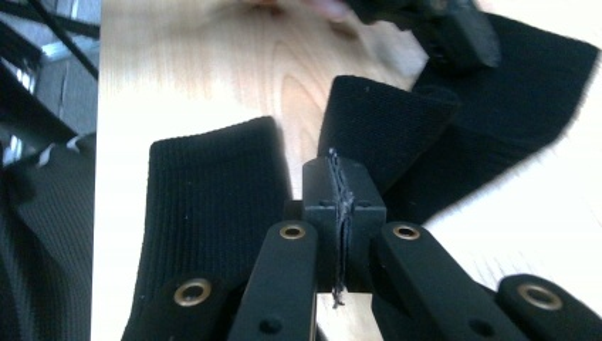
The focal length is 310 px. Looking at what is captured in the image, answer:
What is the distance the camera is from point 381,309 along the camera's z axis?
7.3 cm

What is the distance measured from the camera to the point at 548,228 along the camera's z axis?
13.3cm

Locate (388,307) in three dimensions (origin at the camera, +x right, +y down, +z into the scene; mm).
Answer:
(20, 31, 70)

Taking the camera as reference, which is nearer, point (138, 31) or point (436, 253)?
point (436, 253)

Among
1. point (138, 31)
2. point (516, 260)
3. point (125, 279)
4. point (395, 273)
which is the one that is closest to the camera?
point (395, 273)

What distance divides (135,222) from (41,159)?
132 mm

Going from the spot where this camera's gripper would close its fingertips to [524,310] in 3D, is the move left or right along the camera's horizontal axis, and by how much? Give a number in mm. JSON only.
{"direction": "right", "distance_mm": 29}

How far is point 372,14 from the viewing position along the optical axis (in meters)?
0.13

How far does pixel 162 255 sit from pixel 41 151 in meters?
0.18

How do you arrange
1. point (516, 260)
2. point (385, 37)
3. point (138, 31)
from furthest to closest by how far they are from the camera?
point (138, 31) > point (385, 37) > point (516, 260)

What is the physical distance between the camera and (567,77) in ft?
0.47

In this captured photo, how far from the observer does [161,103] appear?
0.634 ft

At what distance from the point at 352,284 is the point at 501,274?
0.09m

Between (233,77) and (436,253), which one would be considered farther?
(233,77)

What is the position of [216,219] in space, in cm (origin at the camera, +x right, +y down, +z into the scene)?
(-4.2, 2.5, 15.5)

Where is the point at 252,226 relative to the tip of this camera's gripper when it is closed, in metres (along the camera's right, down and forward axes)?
(-0.032, 0.021, 0.038)

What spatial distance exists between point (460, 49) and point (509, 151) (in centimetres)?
5.2

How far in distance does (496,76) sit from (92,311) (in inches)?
9.13

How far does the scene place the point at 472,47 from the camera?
138mm

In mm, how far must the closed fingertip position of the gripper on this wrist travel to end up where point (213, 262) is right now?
69

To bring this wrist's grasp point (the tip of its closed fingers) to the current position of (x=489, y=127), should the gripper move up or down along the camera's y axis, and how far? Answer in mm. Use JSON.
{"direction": "up", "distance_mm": 27}

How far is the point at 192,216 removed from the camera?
15.7cm

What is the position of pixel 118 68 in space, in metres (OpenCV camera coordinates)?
(-0.125, -0.069, 0.210)

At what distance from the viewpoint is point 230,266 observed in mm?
137

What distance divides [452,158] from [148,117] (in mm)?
174

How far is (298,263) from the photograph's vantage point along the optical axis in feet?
0.20
